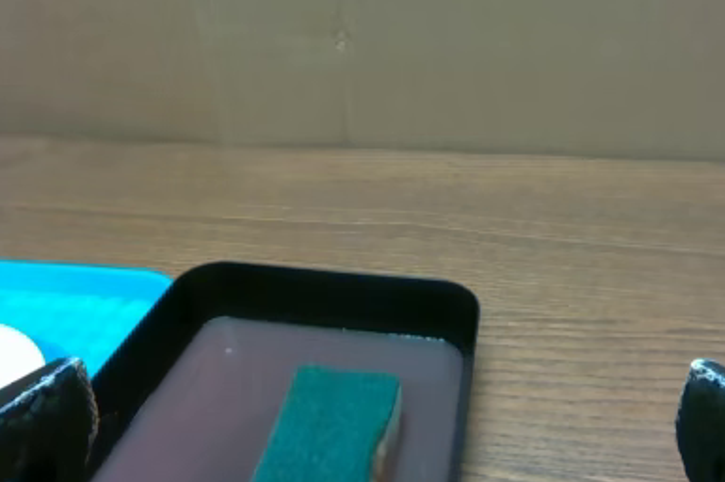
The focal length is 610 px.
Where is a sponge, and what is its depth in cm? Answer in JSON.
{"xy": [319, 471], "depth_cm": 25.6}
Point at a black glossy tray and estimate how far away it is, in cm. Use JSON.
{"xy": [247, 321], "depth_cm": 39.2}
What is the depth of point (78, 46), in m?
0.679
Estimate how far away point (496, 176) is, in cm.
57.5
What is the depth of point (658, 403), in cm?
31.9
